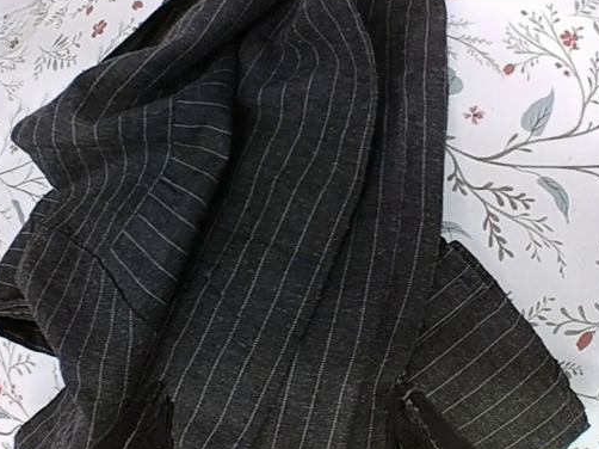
Prompt: In this picture, how far from the camera is the cloth at [229, 250]? (in millimeters) Just the number.
Response: 186

Prompt: What's the lateral misalignment of the cloth at [229, 250] relative to the jaws? (in millimeters)
Response: left by 21

